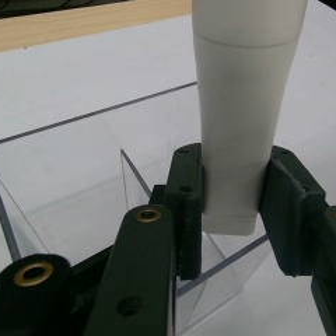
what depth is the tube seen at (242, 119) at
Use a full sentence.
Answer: The estimated depth of the tube seen at (242, 119) from the camera is 0.067m.
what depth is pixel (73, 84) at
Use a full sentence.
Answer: The estimated depth of pixel (73, 84) from the camera is 0.268m.
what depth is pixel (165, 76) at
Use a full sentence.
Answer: The estimated depth of pixel (165, 76) from the camera is 0.282m.
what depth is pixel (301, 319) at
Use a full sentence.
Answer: The estimated depth of pixel (301, 319) from the camera is 0.157m.
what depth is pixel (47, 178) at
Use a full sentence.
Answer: The estimated depth of pixel (47, 178) from the camera is 0.114m.
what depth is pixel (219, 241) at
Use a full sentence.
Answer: The estimated depth of pixel (219, 241) from the camera is 0.185m.
